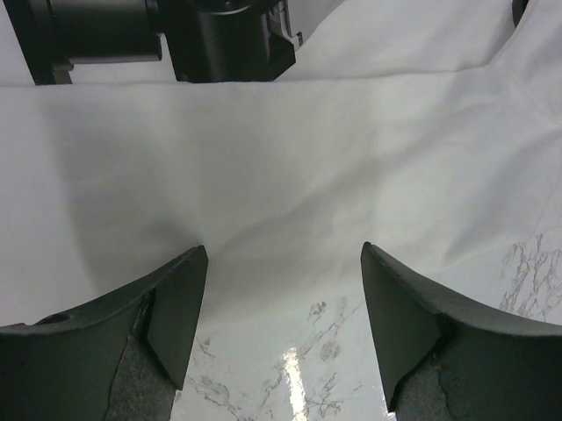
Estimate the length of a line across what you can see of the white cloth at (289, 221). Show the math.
True span ~ 10.9 cm
Opposite edges: (267, 84), (303, 302)
Span in the image = sqrt((303 - 267)**2 + (302 - 84)**2) = 221 px
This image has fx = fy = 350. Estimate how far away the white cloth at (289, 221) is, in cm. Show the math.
Distance = focal length * true span / span in the image = 350 * 10.9 / 221 = 17.3 cm
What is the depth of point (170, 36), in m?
0.131
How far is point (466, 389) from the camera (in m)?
0.064
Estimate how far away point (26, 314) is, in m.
0.136
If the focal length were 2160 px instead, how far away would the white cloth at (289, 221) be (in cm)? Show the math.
Distance = focal length * true span / span in the image = 2160 * 10.9 / 221 = 106.5 cm
